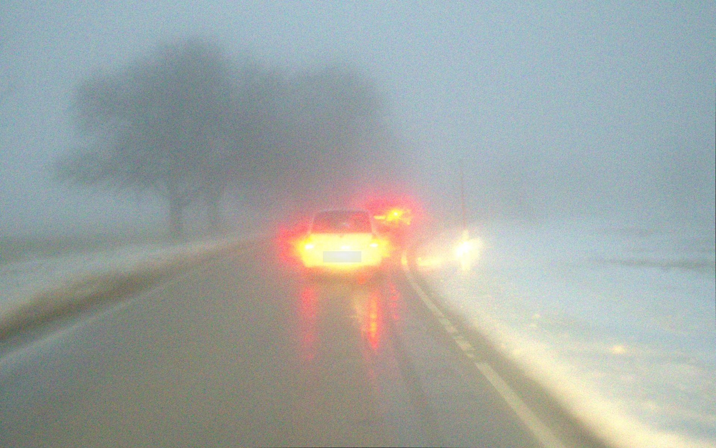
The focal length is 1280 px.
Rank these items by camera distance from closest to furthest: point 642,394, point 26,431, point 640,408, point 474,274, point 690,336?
1. point 26,431
2. point 640,408
3. point 642,394
4. point 690,336
5. point 474,274

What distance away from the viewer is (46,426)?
8.55 m

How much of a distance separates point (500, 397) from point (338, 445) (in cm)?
224

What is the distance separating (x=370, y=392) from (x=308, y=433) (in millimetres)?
1915

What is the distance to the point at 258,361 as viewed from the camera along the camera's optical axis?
483 inches

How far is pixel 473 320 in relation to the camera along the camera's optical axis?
16.7 m

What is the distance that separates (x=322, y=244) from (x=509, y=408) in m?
14.4

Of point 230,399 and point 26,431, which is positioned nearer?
point 26,431

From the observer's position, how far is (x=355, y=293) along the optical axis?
23851mm

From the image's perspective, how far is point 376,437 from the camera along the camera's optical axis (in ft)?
27.4

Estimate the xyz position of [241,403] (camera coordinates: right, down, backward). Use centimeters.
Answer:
(-88, 140, -980)

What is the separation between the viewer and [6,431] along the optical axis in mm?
8414

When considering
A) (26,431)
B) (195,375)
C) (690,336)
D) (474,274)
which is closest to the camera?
(26,431)

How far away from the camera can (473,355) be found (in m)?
13.0

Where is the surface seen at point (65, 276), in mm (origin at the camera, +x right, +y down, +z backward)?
(-5402, 1055, -23768)

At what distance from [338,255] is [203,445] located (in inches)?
627

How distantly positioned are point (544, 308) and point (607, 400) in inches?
329

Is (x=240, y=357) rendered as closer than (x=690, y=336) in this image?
Yes

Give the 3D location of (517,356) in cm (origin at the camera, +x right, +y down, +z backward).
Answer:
(163, 137, -1288)

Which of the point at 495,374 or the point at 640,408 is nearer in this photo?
the point at 640,408

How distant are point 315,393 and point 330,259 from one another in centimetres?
1365

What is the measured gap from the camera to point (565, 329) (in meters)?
14.7

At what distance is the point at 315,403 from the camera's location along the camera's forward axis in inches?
381
